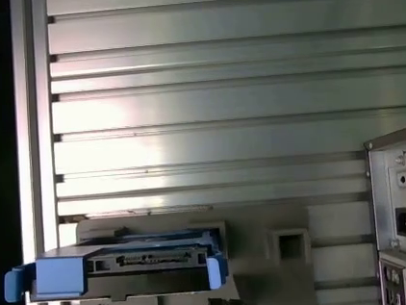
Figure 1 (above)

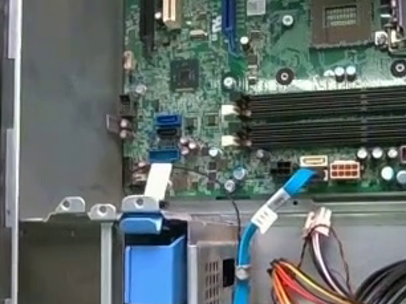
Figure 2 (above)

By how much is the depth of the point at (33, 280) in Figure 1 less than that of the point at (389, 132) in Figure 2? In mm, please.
126

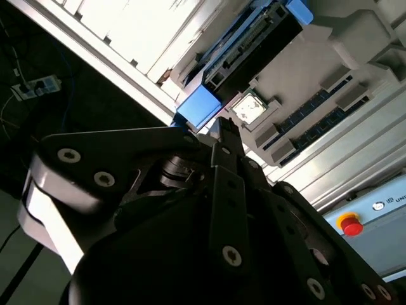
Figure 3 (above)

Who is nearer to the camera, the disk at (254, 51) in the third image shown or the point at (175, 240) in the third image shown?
point at (175, 240) in the third image shown

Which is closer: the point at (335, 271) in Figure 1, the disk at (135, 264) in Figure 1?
disk at (135, 264) in Figure 1

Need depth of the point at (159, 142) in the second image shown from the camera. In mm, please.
383

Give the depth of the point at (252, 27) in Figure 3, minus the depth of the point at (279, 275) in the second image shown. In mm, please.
-133

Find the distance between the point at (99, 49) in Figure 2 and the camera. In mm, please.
376

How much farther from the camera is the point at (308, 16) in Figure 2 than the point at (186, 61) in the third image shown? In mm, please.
58

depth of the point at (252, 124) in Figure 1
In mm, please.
367

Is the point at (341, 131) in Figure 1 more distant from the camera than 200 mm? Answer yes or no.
yes

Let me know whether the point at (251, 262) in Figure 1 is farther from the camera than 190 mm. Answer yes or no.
yes

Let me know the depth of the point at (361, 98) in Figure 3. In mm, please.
302

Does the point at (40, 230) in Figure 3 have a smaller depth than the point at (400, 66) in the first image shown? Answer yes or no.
yes

